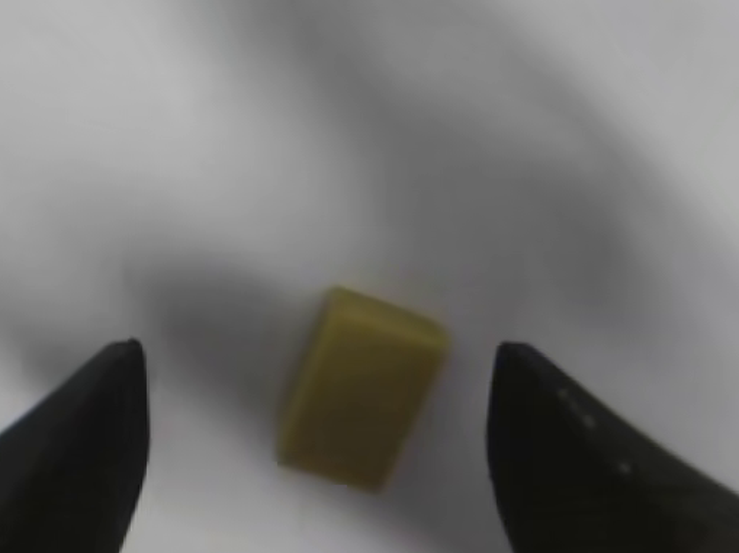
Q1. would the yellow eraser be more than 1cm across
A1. yes

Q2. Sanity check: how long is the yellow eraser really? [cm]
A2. 3.4cm

